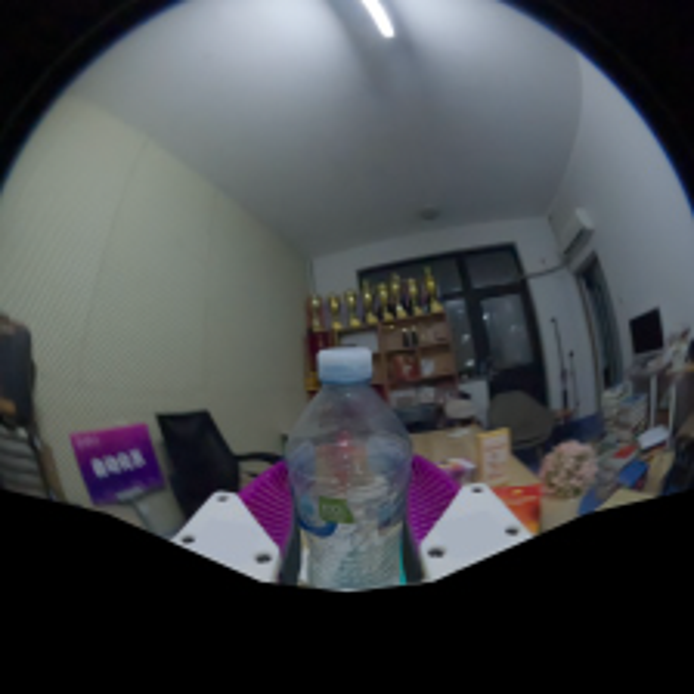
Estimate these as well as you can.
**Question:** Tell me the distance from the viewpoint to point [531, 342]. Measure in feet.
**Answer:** 9.6 feet from the camera.

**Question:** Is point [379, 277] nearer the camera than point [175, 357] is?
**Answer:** No

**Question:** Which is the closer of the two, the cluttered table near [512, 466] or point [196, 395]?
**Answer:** The cluttered table near [512, 466] is closer to the camera.

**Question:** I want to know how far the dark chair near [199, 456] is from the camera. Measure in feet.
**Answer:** Depth: 4.4 feet.

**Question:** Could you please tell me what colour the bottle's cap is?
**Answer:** Pale blue

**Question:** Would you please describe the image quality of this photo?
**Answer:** It is a slightly blurry, rather dim fisheye image with black borders.

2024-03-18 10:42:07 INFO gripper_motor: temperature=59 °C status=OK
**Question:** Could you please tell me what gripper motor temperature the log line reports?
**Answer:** The log line reports a gripper motor temperature of 59 °C.

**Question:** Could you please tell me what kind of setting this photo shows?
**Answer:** A cluttered indoor office or workroom

